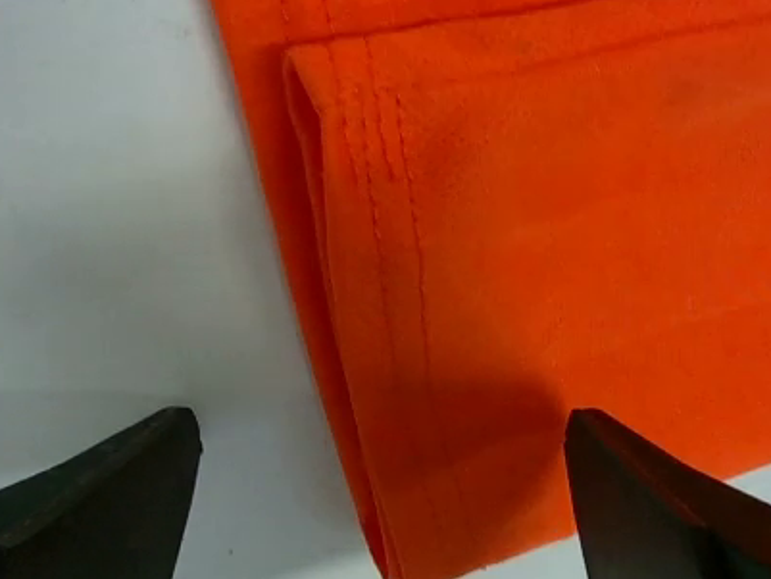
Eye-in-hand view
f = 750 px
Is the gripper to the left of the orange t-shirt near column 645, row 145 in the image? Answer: yes
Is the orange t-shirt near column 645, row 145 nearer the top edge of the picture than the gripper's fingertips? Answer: yes
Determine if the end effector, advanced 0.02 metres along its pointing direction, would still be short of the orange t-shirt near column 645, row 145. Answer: yes
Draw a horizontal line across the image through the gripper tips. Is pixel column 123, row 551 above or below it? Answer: below
